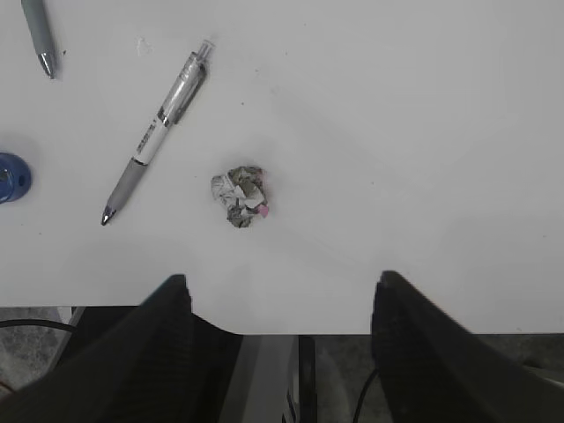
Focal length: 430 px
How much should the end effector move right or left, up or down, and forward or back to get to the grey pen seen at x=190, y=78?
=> left by 56 mm; up by 23 mm; forward by 201 mm
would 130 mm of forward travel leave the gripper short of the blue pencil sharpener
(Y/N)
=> Y
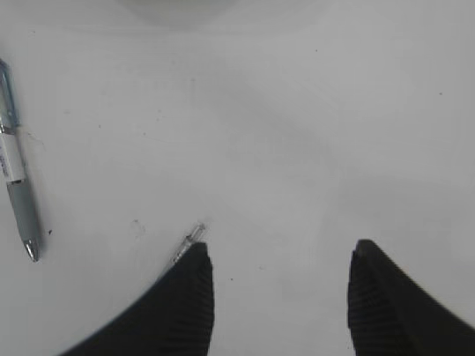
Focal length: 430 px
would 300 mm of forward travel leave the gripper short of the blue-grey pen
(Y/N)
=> N
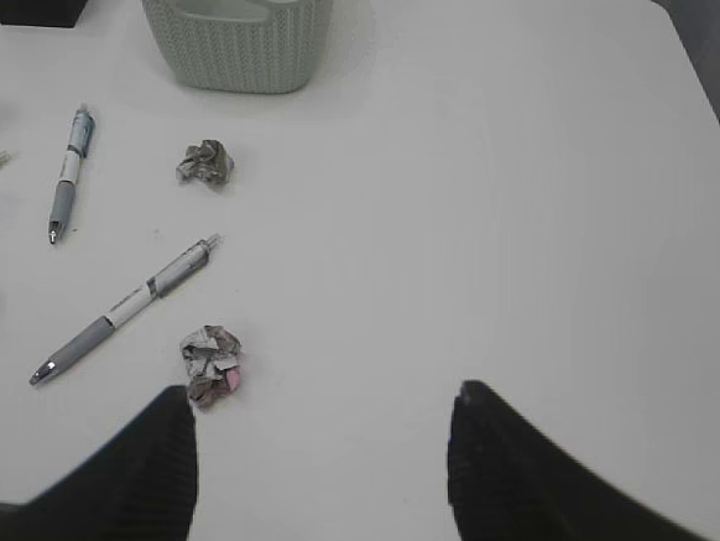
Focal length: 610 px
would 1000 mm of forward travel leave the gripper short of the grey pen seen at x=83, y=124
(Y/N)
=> N
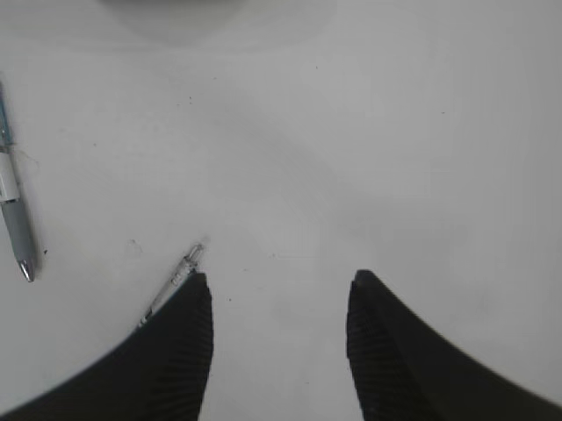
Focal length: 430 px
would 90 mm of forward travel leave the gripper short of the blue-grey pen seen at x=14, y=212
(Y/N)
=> Y
